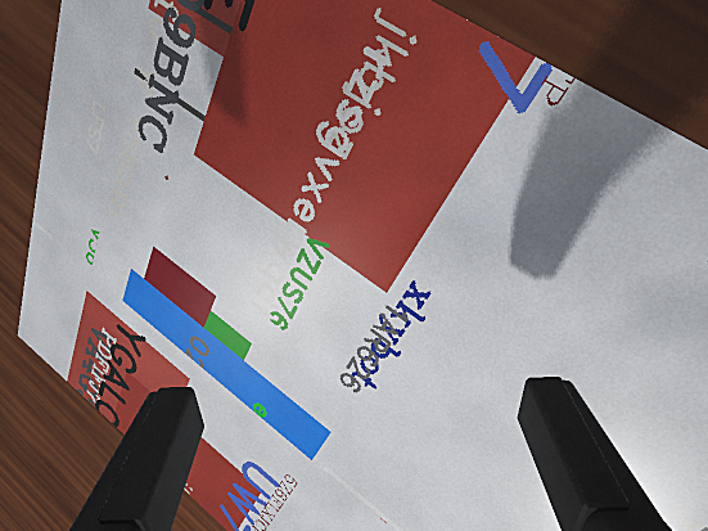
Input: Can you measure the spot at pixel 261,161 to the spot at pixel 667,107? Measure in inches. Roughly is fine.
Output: 4 in
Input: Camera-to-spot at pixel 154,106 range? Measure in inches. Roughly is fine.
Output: 6 in
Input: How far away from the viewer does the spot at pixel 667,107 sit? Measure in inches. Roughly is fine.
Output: 4 in
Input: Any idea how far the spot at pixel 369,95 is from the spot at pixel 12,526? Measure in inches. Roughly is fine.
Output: 14 in
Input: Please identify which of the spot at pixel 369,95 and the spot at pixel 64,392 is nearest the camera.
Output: the spot at pixel 369,95
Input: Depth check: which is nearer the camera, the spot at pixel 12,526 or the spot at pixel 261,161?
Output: the spot at pixel 261,161
